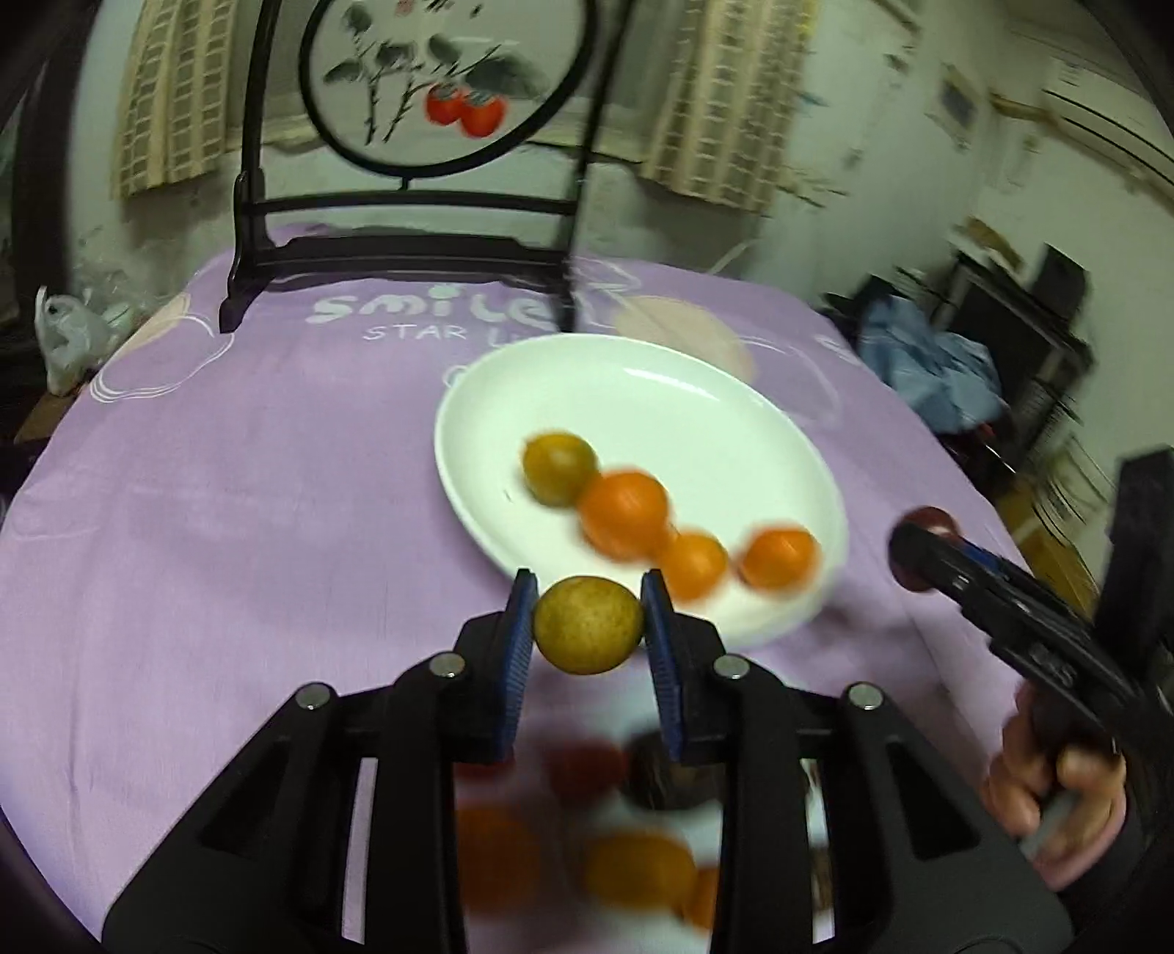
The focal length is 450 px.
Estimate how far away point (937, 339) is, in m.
1.010
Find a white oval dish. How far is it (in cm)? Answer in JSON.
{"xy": [624, 397], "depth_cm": 33.6}
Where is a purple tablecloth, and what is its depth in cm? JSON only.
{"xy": [221, 514], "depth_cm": 18.4}
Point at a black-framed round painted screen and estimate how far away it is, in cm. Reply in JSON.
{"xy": [412, 96], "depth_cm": 28.1}
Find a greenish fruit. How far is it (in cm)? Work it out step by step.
Position in the image: (558, 468)
Edges: (533, 498), (577, 436)
Span in pixels = √((577 - 533)² + (498 - 436)²) = 76 px
True span ≈ 3.9 cm
Depth = focal length × true span / span in pixels = 450 × 3.9 / 76 = 23.1 cm
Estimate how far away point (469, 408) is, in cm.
26.1
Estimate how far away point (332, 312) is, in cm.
34.7
